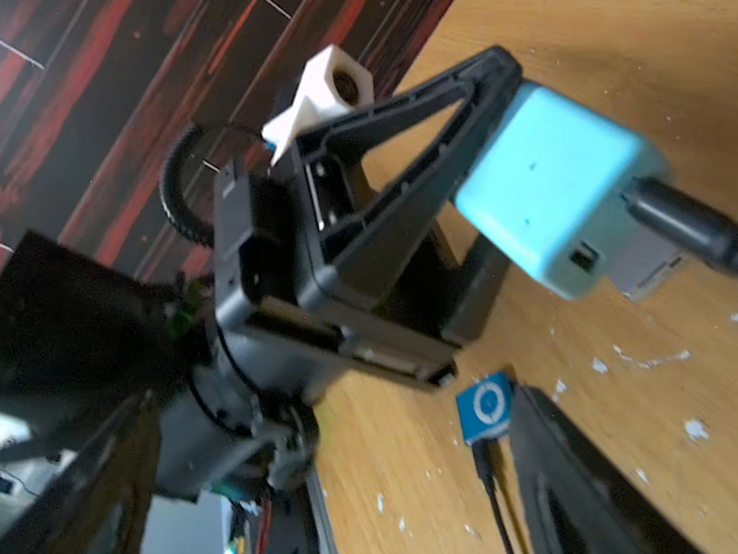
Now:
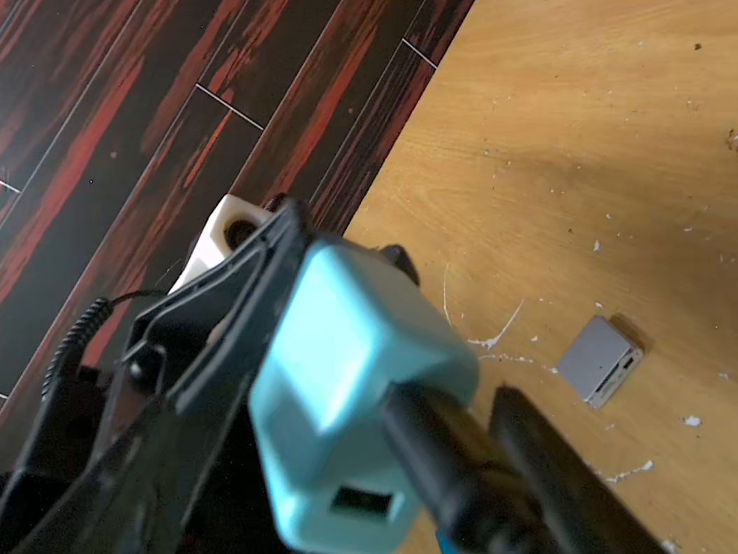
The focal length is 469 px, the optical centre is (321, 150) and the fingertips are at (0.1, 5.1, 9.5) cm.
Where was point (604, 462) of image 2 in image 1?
[636, 350]
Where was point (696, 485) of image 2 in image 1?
[734, 374]
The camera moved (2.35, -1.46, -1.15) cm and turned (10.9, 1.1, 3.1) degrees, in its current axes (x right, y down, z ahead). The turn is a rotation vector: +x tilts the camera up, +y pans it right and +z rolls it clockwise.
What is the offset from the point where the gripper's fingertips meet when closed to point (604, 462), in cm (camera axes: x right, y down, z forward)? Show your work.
In image 1: (636, 350)
Lens distortion: small
Without the rotation = (636, 350) rotated by (-10.9, -1.1, -3.1) degrees = (669, 443)
Shift in x = 669 - 604 = 65 px
Pixels from centre = 669 - 321 = 348 px
Depth = (focal length · move right - pixels from centre · move ahead) / shift = (469 · 2.35 - 348 · (-1.15)) / 65 = (1102.15 - (-400.2)) / 65 = 1502.35 / 65 = 23.1 cm
Right of the camera ≈ 14.0 cm
Down from the camera ≈ 14.4 cm
Offset = (right, down, depth) - fingertips = (14.0, 14.4, 23.1) - (0.1, 5.1, 9.5) = (13.9, 9.3, 13.6) cm
Would closing now pinch that exact spot? no
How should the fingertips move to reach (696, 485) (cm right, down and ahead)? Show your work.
In image 1: (734, 374)
Lens distortion: small
Without the rotation = (734, 374) rotated by (-10.9, -1.1, -3.1) degrees = (779, 464)
Shift in x = 779 - 696 = 83 px
Pixels from centre = 779 - 321 = 458 px
Depth = (focal length · move right - pixels from centre · move ahead) / shift = (469 · 2.35 - 458 · (-1.15)) / 83 = (1102.15 - (-526.7)) / 83 = 1628.85 / 83 = 19.6 cm
Right of the camera ≈ 15.7 cm
Down from the camera ≈ 13.1 cm
Offset = (right, down, depth) - fingertips = (15.7, 13.1, 19.6) - (0.1, 5.1, 9.5) = (15.6, 8.0, 10.1) cm
Would closing now pinch that exact spot? no
